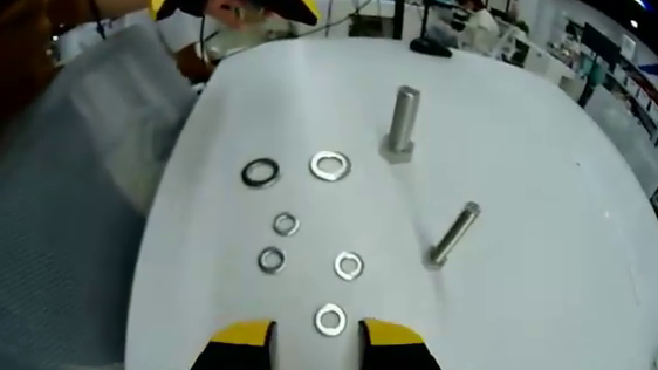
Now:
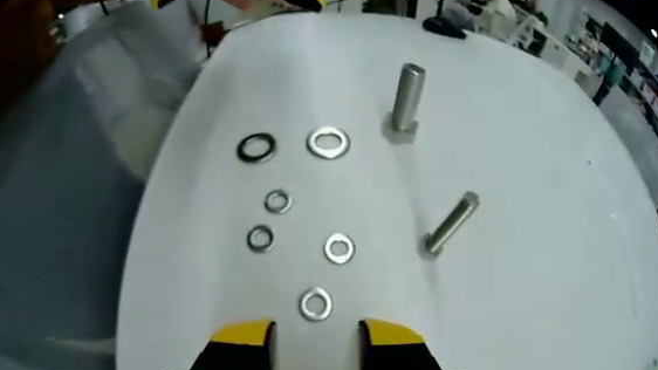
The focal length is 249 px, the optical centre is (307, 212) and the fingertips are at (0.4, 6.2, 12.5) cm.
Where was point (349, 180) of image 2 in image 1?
[352, 200]
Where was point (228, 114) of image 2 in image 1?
[229, 140]
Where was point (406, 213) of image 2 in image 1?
[409, 228]
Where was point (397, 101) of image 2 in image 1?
[394, 123]
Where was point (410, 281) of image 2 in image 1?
[417, 292]
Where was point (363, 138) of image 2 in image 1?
[363, 160]
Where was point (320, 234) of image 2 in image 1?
[329, 253]
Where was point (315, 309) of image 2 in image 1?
[330, 324]
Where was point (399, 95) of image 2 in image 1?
[396, 117]
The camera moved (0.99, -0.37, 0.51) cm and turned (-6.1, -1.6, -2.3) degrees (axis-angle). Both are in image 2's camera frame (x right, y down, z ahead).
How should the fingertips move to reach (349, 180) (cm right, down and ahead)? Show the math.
Match in image 1: (352, 200)
Lens distortion: small
With the camera's turn undone = (352, 200) rotated by (6.1, 1.6, 2.3) degrees = (361, 175)
Disparity in x = 361 − 349 = 12 px
Pixels from centre = 361 − 307 = 54 px
Depth = (focal length × move right − pixels from centre × move ahead) ÷ disparity = (249 × 0.99 − 54 × 0.51) ÷ 12 = (246.51 − 27.54) ÷ 12 = 218.97 ÷ 12 = 18.2 cm
Right of the camera = (x − centre x) × depth ÷ focal length = (349 − 307) × 18.2 ÷ 249 = 3.1 cm
Down from the camera = (y − centre y) × depth ÷ focal length = (180 − 212) × 18.2 ÷ 249 = -2.3 cm
From the fingertips = (right, down, depth) − fingertips = (3.1, -2.3, 18.2) − (0.4, 6.2, 12.5) = (2.7, -8.5, 5.7) cm
Between the fingers? no
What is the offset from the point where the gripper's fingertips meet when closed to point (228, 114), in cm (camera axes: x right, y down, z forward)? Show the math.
Match in image 1: (229, 140)
Lens distortion: too large to triangulate
Estimated depth ≈ 22.9 cm
Right of the camera ≈ -7.9 cm
Down from the camera ≈ -9.9 cm
From the fingertips = (right, down, depth) − fingertips = (-7.9, -9.9, 22.9) − (0.4, 6.2, 12.5) = (-8.3, -16.1, 10.4) cm
Between the fingers? no
